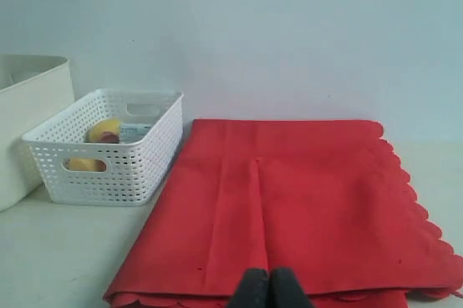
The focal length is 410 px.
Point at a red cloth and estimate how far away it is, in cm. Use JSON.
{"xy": [312, 198], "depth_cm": 51.3}
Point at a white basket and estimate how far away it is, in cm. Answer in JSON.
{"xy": [136, 166], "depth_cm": 49.5}
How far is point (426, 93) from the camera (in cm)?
65.0
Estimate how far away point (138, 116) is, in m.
0.681
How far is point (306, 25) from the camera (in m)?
0.605
